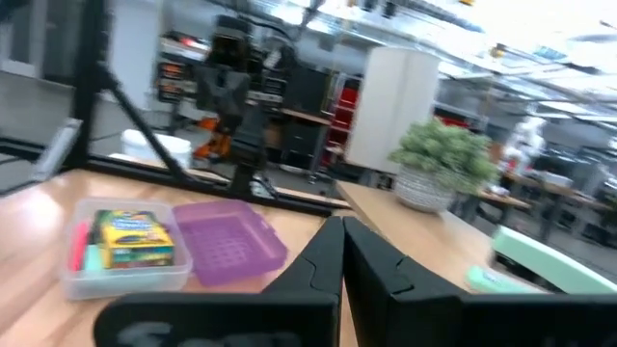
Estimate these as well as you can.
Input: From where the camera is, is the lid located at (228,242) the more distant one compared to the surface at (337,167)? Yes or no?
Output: no
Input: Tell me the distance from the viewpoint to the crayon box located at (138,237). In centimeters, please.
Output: It's about 38.6 cm away.
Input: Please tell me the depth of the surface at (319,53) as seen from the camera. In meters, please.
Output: Somewhere near 4.463 m.
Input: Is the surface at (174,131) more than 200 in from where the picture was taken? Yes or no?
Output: no
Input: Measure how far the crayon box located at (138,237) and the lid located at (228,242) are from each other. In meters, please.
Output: It's about 0.147 m.
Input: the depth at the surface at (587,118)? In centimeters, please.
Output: Roughly 452.0 cm.
